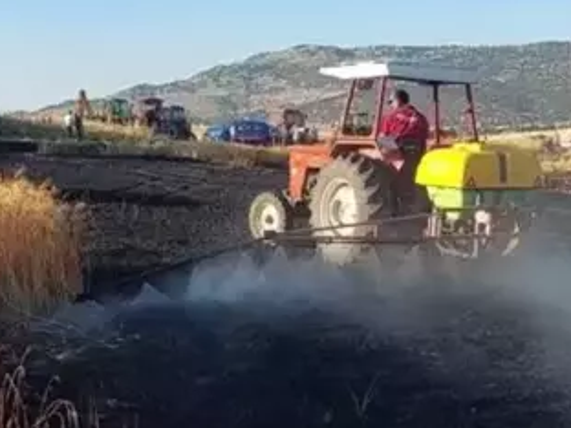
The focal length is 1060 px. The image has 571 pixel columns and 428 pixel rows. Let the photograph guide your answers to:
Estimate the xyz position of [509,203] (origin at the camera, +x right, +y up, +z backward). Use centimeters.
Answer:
(239, 11, -1154)

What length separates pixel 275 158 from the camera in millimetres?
40036

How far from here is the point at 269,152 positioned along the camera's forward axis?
4127cm

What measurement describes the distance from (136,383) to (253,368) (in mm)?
906

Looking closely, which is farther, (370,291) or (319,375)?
(370,291)

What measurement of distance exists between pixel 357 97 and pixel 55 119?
1737 inches

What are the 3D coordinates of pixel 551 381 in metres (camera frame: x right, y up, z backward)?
(1.78, -1.12, -7.28)

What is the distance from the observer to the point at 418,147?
1204 centimetres

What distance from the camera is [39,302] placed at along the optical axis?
923 centimetres

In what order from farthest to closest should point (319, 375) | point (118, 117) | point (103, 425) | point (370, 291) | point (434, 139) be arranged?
point (118, 117) > point (434, 139) > point (370, 291) > point (319, 375) > point (103, 425)

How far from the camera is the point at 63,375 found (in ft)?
23.0

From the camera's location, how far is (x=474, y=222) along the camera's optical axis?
1121 centimetres

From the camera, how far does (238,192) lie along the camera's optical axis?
24.0 metres

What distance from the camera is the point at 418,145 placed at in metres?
12.0

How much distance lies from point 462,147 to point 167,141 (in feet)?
108

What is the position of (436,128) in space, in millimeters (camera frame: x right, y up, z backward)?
(1782, 1008, -12691)

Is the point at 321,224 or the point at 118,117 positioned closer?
the point at 321,224

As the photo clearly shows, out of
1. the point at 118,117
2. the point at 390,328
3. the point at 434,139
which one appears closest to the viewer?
the point at 390,328

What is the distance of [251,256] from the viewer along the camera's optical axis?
12.3m

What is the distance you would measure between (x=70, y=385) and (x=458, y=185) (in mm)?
5234

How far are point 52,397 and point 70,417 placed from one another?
744 mm

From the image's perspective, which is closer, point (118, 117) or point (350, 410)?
point (350, 410)

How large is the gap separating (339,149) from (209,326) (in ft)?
14.6
